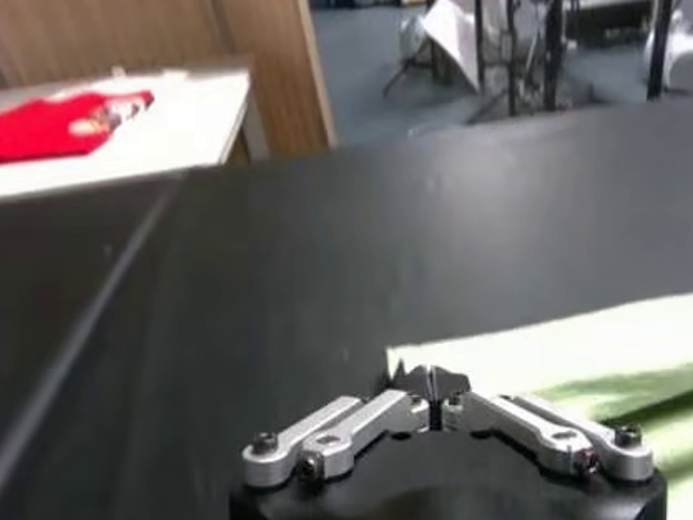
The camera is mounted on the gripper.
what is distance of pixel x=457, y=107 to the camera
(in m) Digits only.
2.95
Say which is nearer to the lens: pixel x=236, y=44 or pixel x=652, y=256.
pixel x=652, y=256
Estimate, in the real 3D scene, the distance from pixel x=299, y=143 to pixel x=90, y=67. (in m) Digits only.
0.54
